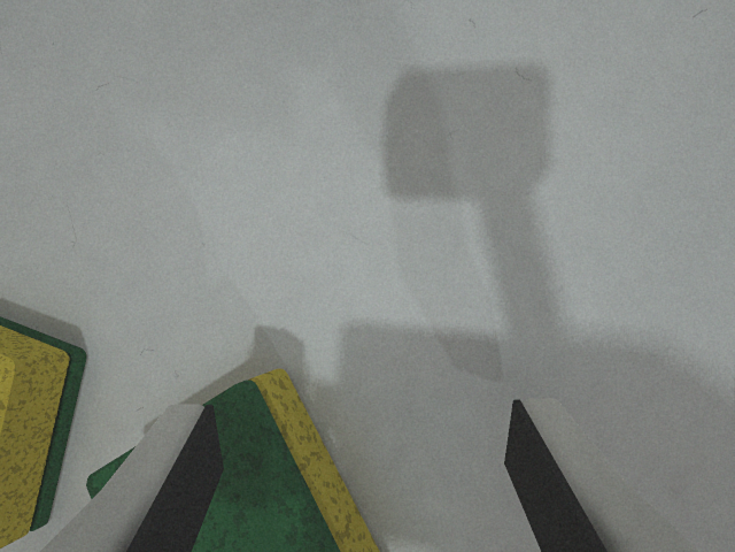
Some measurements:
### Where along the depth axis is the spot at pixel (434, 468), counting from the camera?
Its depth is about 0.120 m.

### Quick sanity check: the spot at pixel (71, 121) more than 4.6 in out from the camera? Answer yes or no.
yes

